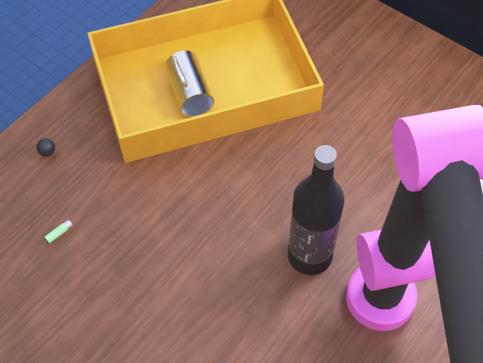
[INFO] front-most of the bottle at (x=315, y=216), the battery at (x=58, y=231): the bottle
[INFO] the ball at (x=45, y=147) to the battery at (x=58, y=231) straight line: 0.17 m
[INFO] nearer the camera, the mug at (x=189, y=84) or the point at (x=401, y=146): the point at (x=401, y=146)
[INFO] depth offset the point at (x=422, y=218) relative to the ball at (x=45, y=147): -0.44 m
